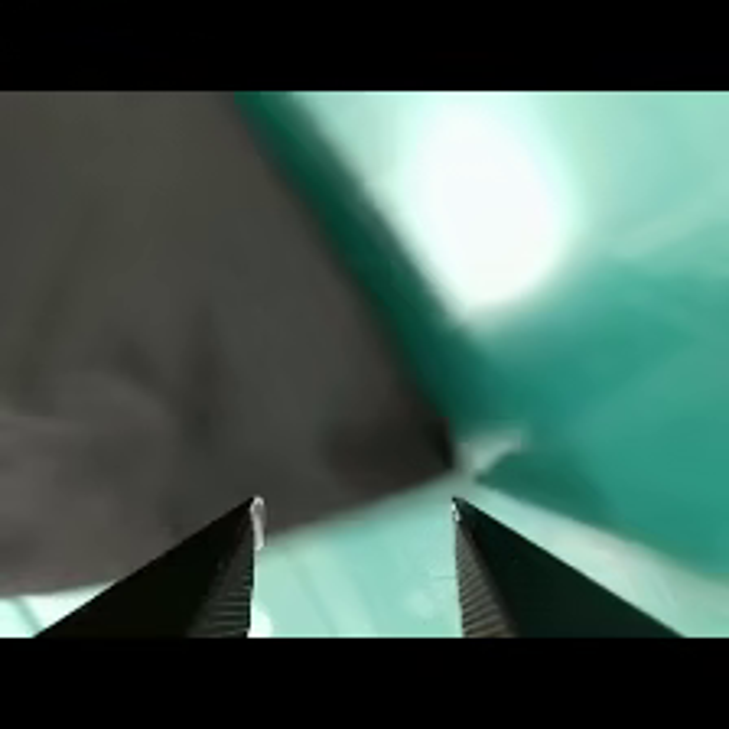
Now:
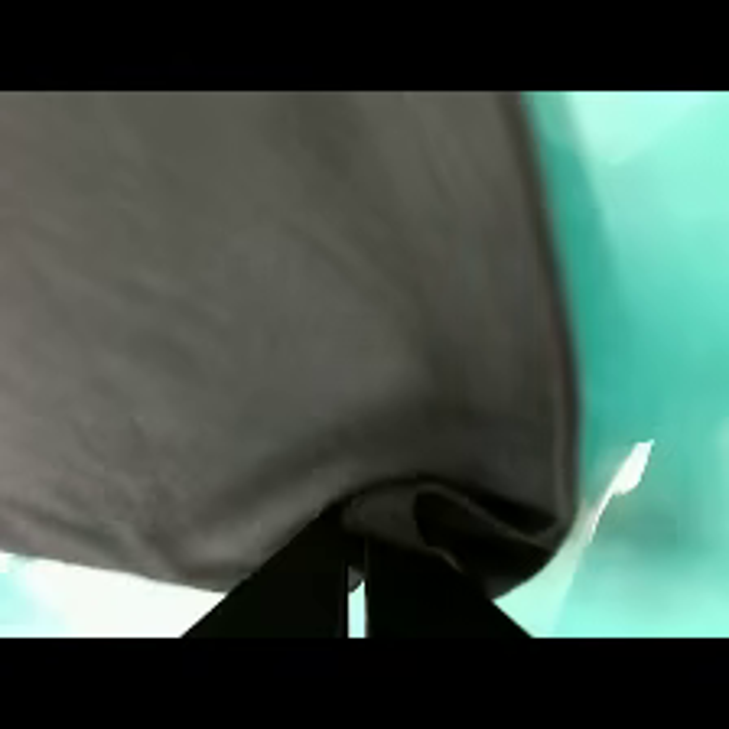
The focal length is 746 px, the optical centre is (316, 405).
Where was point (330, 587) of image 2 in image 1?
on the gripper
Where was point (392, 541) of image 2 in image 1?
on the gripper
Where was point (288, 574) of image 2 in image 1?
on the gripper
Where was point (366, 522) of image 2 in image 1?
on the gripper
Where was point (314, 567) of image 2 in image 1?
on the gripper
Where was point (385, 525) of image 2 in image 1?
on the gripper
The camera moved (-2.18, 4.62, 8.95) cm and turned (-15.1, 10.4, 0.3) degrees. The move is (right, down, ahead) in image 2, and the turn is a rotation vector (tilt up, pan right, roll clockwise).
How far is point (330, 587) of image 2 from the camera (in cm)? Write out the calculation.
Match in image 1: it moves with the camera, so can't triangulate
Depth ≈ 12.1 cm
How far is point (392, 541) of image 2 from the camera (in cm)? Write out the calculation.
Match in image 1: it moves with the camera, so can't triangulate
Depth ≈ 14.1 cm
